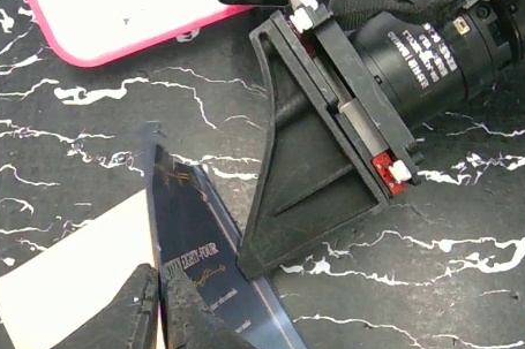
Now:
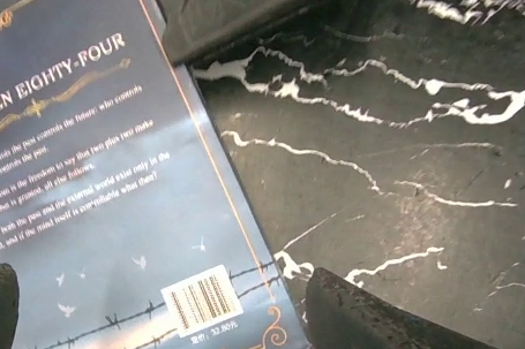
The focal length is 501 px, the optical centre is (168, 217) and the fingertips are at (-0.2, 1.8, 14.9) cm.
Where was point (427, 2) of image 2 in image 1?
[422, 172]
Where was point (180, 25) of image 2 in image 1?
[252, 251]
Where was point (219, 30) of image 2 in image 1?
[287, 253]
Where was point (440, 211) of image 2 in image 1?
out of view
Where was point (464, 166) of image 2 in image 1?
[489, 312]
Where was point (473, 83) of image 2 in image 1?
[479, 237]
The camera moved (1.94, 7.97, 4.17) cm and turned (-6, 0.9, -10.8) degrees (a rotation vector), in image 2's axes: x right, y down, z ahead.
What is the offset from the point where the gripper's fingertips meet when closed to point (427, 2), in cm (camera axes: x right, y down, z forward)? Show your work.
Same point in image 1: (422, 172)
Lens distortion: small
Corrected for the turn = (422, 172) rotated by (6, -0.9, 10.8) degrees = (424, 167)
Disparity in y = 167 − 2 = 165 px
Pixels from centre = 167 − 217 = -50 px
Depth = (focal length × move down − pixels from centre × move ahead) ÷ disparity = (501 × 7.97 − (-50) × 4.17) ÷ 165 = (3992.97 − (-208.5)) ÷ 165 = 4201.47 ÷ 165 = 25.5 cm
Right of the camera ≈ 13.4 cm
Down from the camera ≈ -11.1 cm
From the fingertips = (right, down, depth) − fingertips = (13.4, -11.1, 25.5) − (-0.2, 1.8, 14.9) = (13.6, -12.9, 10.6) cm
Between the fingers? no
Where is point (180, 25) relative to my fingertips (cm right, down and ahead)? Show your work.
Same point in image 1: (252, 251)
Lens distortion: small
Corrected for the turn = (252, 251) rotated by (6, -0.9, 10.8) degrees = (241, 213)
Disparity in y = 213 − 25 = 188 px
Pixels from centre = 213 − 217 = -4 px
Depth = (focal length × move down − pixels from centre × move ahead) ÷ disparity = (501 × 7.97 − (-4) × 4.17) ÷ 188 = (3992.97 − (-16.68)) ÷ 188 = 4009.65 ÷ 188 = 21.3 cm
Right of the camera = (x − centre x) × depth ÷ focal length = (180 − 168) × 21.3 ÷ 501 = 0.5 cm
Down from the camera = (y − centre y) × depth ÷ focal length = (25 − 217) × 21.3 ÷ 501 = -8.2 cm
From the fingertips = (right, down, depth) − fingertips = (0.5, -8.2, 21.3) − (-0.2, 1.8, 14.9) = (0.7, -10.0, 6.4) cm
Between the fingers? no
